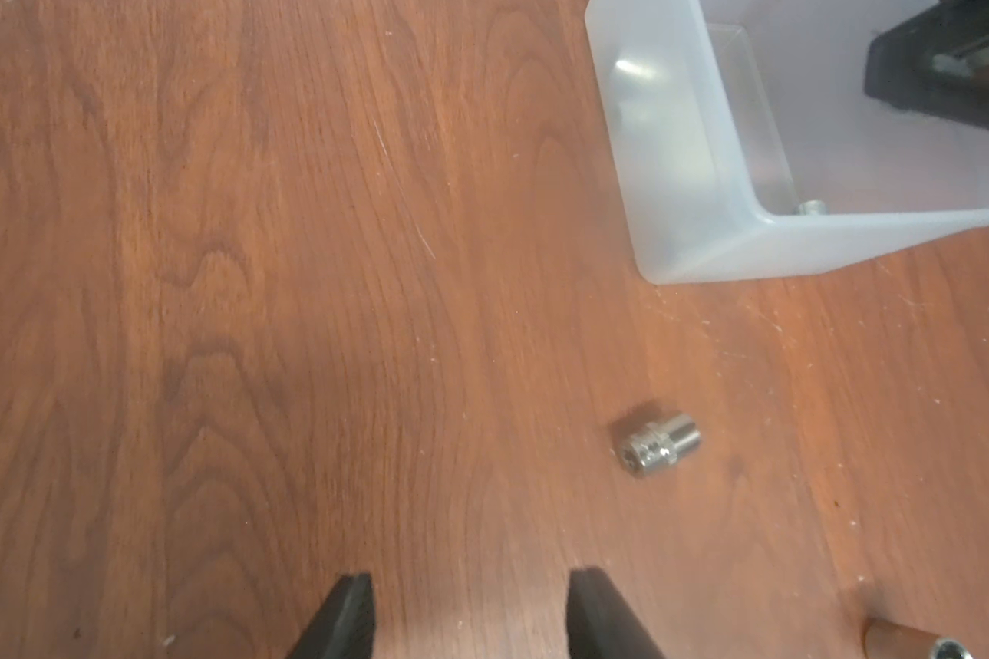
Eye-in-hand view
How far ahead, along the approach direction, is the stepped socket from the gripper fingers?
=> 7.5 cm
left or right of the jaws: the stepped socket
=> right
